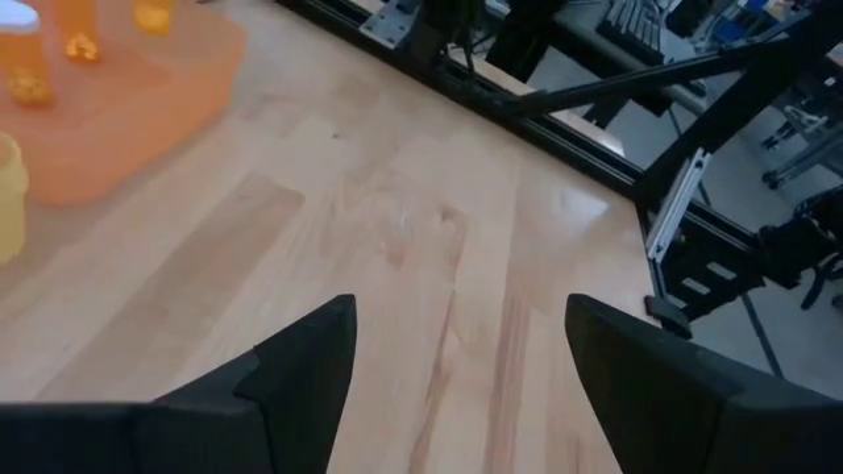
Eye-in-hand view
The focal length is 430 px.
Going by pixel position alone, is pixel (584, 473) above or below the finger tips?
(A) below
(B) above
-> (A) below
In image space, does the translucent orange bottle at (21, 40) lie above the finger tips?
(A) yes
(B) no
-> (A) yes
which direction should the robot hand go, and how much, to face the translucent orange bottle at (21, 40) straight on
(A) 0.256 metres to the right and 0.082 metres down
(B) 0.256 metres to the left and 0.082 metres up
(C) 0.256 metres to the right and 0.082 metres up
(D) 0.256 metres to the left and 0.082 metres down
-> (B) 0.256 metres to the left and 0.082 metres up
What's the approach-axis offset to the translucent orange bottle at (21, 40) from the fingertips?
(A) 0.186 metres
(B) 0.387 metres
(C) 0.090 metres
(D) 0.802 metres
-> (A) 0.186 metres
